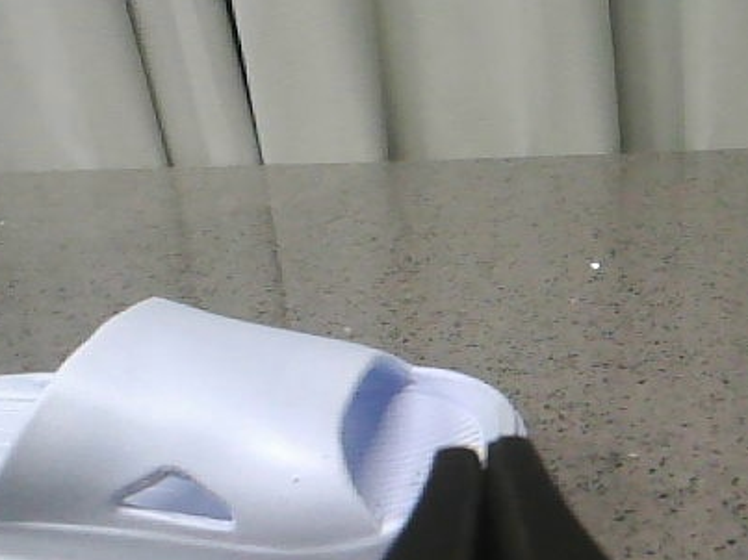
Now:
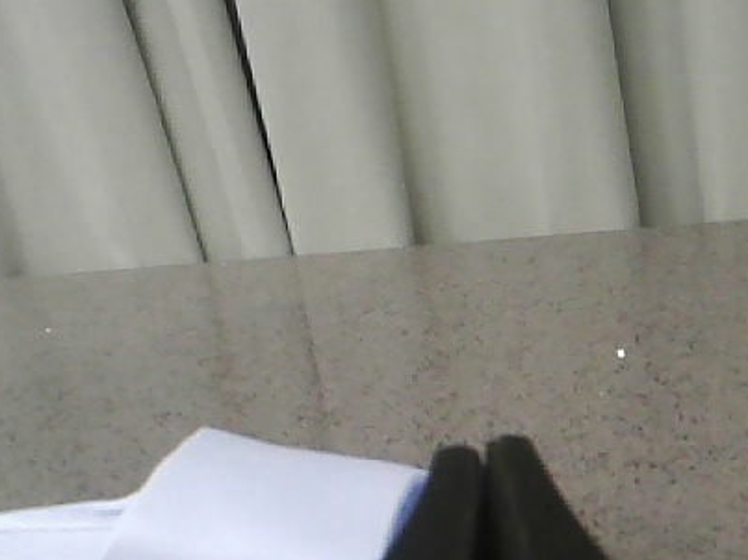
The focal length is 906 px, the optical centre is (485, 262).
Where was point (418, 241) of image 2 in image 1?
[392, 158]
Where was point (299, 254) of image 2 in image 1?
[268, 164]
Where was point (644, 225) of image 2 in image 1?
[625, 149]
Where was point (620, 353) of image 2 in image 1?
[595, 265]
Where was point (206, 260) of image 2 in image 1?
[172, 166]
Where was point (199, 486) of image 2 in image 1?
[146, 345]
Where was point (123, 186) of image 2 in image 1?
[87, 83]
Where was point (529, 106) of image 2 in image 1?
[515, 21]
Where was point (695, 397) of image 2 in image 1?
[668, 307]
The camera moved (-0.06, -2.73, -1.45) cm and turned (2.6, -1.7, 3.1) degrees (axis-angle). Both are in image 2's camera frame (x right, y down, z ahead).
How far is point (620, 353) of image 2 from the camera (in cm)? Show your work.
In image 1: (595, 265)
Lens distortion: small
Without the rotation = (595, 265) rotated by (-2.6, 1.7, -3.1) degrees = (624, 300)
Parallax in y = 300 - 353 = -53 px
Pixels from centre = 300 - 262 = 38 px
Depth = (focal length * move down - pixels from centre * move ahead) / parallax = (906 * (-2.73) - 38 * (-1.45)) / (-53) = (-2473.38 - (-55.1)) / (-53) = -2418.28 / (-53) = 45.6 cm
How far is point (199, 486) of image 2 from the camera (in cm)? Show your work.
In image 1: (146, 345)
Lens distortion: small
Without the rotation = (146, 345) rotated by (-2.6, 1.7, -3.1) degrees = (181, 403)
Parallax in y = 403 - 486 = -83 px
Pixels from centre = 403 - 262 = 141 px
Depth = (focal length * move down - pixels from centre * move ahead) / parallax = (906 * (-2.73) - 141 * (-1.45)) / (-83) = (-2473.38 - (-204.45)) / (-83) = -2268.93 / (-83) = 27.3 cm
